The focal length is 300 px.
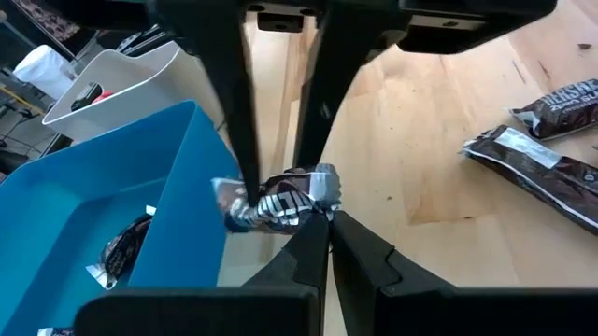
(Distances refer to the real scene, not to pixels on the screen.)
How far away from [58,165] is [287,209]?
304mm

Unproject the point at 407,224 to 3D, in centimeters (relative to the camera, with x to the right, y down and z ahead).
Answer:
(6.0, 3.0, 17.1)

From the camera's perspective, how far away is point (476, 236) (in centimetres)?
15.2

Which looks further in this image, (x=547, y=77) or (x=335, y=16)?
(x=547, y=77)

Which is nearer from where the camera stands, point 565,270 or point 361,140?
point 565,270

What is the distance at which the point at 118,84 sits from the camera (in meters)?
0.406

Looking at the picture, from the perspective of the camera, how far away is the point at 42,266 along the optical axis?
1.009 ft

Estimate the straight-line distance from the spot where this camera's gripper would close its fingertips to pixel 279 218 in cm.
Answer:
1.9

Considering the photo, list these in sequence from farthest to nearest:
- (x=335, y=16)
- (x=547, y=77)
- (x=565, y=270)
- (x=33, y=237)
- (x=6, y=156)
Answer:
(x=6, y=156), (x=33, y=237), (x=547, y=77), (x=565, y=270), (x=335, y=16)

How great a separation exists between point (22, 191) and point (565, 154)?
17.96 inches

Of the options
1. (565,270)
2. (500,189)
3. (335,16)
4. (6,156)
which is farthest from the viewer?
(6,156)

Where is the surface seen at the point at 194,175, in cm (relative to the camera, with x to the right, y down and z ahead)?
(-7.1, 0.3, 20.0)

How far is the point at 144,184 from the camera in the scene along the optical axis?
0.311 metres

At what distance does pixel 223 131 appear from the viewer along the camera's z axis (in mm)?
308

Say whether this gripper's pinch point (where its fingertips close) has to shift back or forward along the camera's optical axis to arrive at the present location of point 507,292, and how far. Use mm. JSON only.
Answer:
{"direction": "back", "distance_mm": 75}

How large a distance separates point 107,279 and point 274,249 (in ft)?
0.459

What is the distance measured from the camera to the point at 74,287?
26.7 centimetres

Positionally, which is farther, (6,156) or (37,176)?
(6,156)

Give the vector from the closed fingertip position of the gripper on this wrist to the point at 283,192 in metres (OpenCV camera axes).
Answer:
(-0.017, -0.011, 0.005)

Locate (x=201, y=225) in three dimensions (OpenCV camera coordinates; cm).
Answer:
(-6.6, 3.6, 19.9)

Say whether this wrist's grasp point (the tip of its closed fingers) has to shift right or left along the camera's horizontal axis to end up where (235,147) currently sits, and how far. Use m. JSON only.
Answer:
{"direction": "left", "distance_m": 0.035}

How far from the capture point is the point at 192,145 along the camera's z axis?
203mm

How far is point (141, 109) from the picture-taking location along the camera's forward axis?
0.279 meters

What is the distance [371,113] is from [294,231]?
0.488ft

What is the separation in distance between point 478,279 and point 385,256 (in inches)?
3.93

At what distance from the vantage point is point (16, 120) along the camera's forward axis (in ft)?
11.389

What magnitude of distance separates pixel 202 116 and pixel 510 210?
7.86 inches
